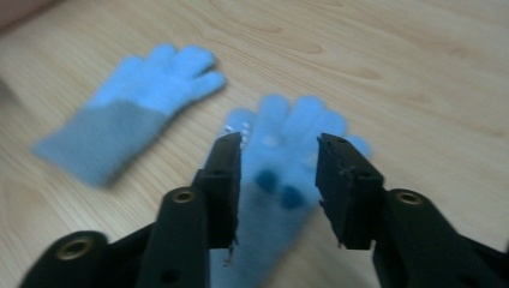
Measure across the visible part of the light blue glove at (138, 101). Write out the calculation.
True span ≈ 12.7 cm
Endpoints: (61, 168), (202, 48)
Span in the image = √((202 - 61)² + (168 - 48)²) = 185 px
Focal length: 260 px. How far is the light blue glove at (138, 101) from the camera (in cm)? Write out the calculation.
Depth = focal length × true span / span in the image = 260 × 12.7 / 185 = 17.8 cm
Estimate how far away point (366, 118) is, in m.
0.177
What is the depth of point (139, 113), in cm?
17.2
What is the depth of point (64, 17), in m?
0.255
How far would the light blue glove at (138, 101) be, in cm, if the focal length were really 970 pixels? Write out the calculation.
Depth = focal length × true span / span in the image = 970 × 12.7 / 185 = 66.6 cm
